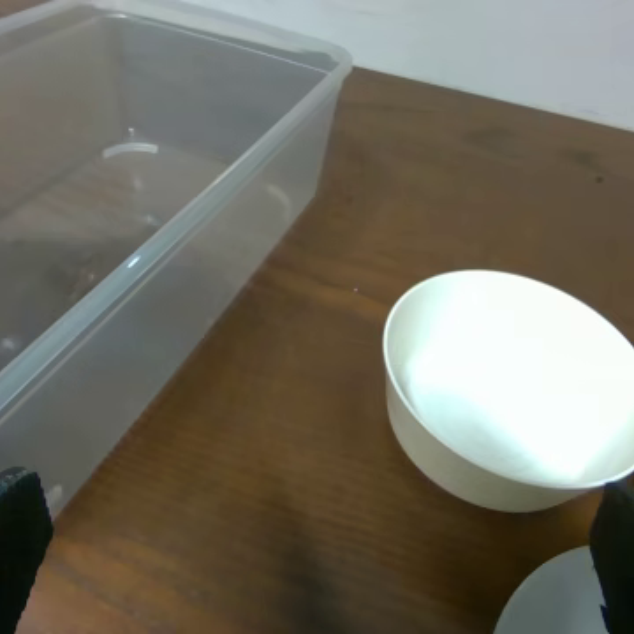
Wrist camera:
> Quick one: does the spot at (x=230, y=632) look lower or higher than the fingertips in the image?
lower
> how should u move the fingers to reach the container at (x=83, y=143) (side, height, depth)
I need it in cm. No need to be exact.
left: 16cm; up: 2cm; forward: 32cm
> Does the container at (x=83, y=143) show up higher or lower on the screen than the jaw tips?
higher
